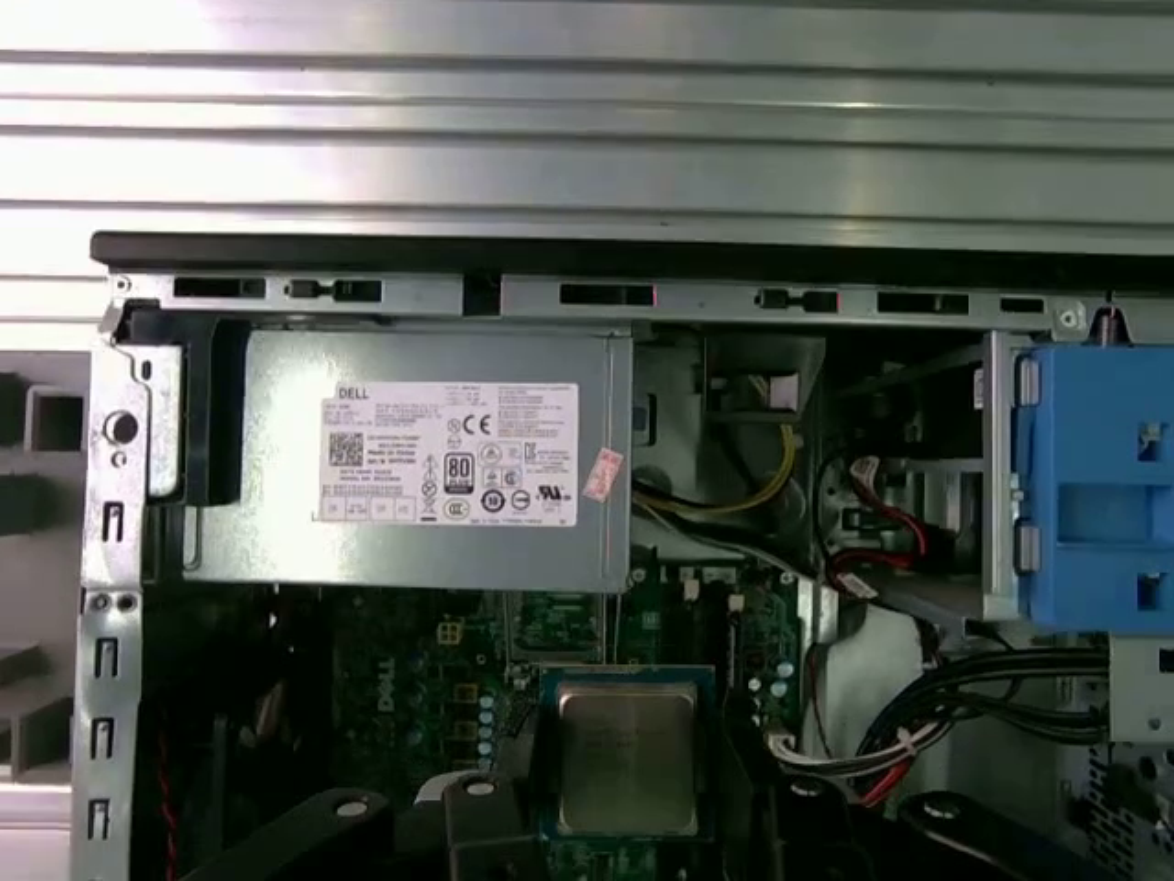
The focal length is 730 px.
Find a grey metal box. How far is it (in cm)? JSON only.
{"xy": [276, 536], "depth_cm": 21.7}
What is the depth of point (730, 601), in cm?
33.6
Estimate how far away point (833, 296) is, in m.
0.21
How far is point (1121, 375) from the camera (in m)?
0.21
